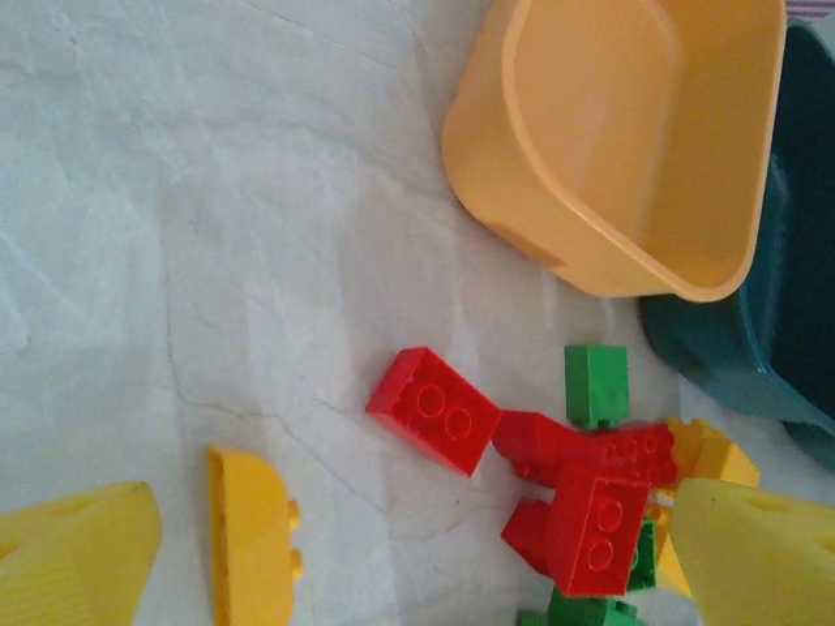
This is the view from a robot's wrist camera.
In 'from the camera, the red brick at 433,407 is on the ___ of the yellow brick at 251,535', which option is correct, left or right?
A: right B: left
A
Would a leftward swipe starting at the red brick at 433,407, as seen by the camera, head toward the yellow brick at 251,535?
A: no B: yes
B
